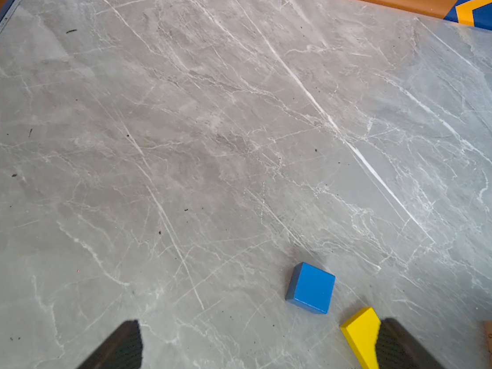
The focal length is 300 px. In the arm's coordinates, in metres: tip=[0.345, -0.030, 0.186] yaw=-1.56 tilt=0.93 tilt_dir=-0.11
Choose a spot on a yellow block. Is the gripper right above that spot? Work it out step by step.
Yellow block: at (360, 329)
Where the gripper would land: (226, 330)
Offset right in the image: about 0.112 m
Offset up in the image: about -0.001 m
Image right, in the arm's axes = (cos(yaw), sin(yaw)) = (cos(-1.56), sin(-1.56)) = (0.011, -1.000)
Image up, in the arm's axes = (-sin(yaw), cos(yaw)) = (1.000, 0.011)
Move = offset right * image right + offset up * image up = 0.112 * (0.011, -1.000) + (-0.001) * (1.000, 0.011) = (0.000, -0.112) m
Target = tip + move = (0.345, -0.030) + (0.000, -0.112) = (0.345, -0.142) m
Distance to move = sqrt(0.000^2 + (-0.112)^2) = 0.112 m
Lined up (within 0.02 m)? 0.112 >= 0.02, so no
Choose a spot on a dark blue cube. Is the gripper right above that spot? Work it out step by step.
Dark blue cube: at (310, 287)
Where the gripper would land: (226, 330)
Offset right in the image: about 0.066 m
Offset up in the image: about 0.028 m
Image right, in the arm's axes = (cos(yaw), sin(yaw)) = (cos(-1.56), sin(-1.56)) = (0.011, -1.000)
Image up, in the arm's axes = (-sin(yaw), cos(yaw)) = (1.000, 0.011)
Move = offset right * image right + offset up * image up = 0.066 * (0.011, -1.000) + 0.028 * (1.000, 0.011) = (0.029, -0.066) m
Target = tip + move = (0.345, -0.030) + (0.029, -0.066) = (0.374, -0.096) m
Distance to move = sqrt(0.029^2 + (-0.066)^2) = 0.072 m
Lined up (within 0.02 m)? 0.072 >= 0.02, so no
